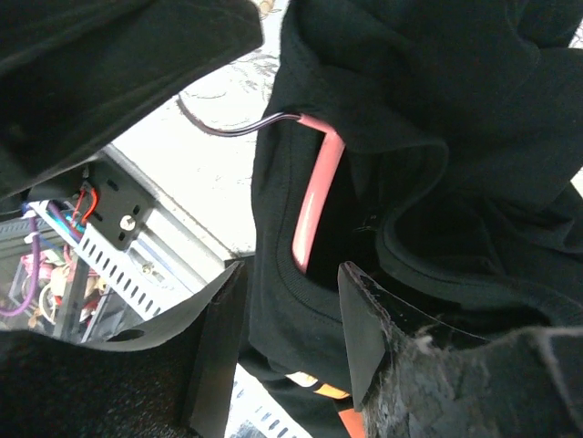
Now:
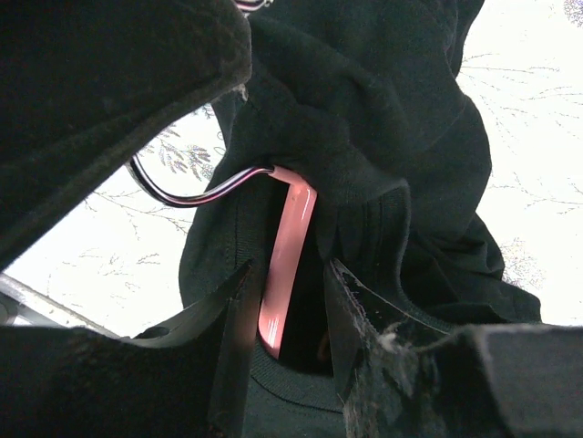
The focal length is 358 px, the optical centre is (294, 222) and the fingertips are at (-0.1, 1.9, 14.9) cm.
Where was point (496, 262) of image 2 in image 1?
[580, 243]
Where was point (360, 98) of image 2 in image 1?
[397, 57]
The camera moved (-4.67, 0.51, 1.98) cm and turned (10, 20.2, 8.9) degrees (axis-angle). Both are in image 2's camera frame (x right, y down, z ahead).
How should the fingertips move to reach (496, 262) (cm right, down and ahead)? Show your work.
In image 1: (580, 243)
Lens distortion: small
With the camera's turn undone = (580, 243) rotated by (-10, -20.2, -8.9) degrees = (420, 269)
Shift in x = 420 − 496 = -76 px
Pixels from centre = 420 − 294 = 126 px
Depth = (focal length × move right − pixels from centre × move ahead) / shift = (358 × (-4.67) − 126 × 1.98) / (-76) = (-1671.86 − 249.48) / (-76) = -1921.34 / (-76) = 25.3 cm
Right of the camera = (x − centre x) × depth / focal length = (496 − 294) × 25.3 / 358 = 14.3 cm
Down from the camera = (y − centre y) × depth / focal length = (262 − 222) × 25.3 / 358 = 2.8 cm
Offset = (right, down, depth) − fingertips = (14.3, 2.8, 25.3) − (-0.1, 1.9, 14.9) = (14.4, 0.9, 10.4) cm
Between the fingers? no
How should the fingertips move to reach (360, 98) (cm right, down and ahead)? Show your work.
In image 1: (397, 57)
Lens distortion: small
With the camera's turn undone = (397, 57) rotated by (-10, -20.2, -8.9) degrees = (246, 128)
Shift in x = 246 − 360 = -114 px
Pixels from centre = 246 − 294 = -48 px
Depth = (focal length × move right − pixels from centre × move ahead) / shift = (358 × (-4.67) − (-48) × 1.98) / (-114) = (-1671.86 − (-95.04)) / (-114) = -1576.82 / (-114) = 13.8 cm
Right of the camera = (x − centre x) × depth / focal length = (360 − 294) × 13.8 / 358 = 2.5 cm
Down from the camera = (y − centre y) × depth / focal length = (98 − 222) × 13.8 / 358 = -4.8 cm
Offset = (right, down, depth) − fingertips = (2.5, -4.8, 13.8) − (-0.1, 1.9, 14.9) = (2.6, -6.7, -1.1) cm
Between the fingers? no
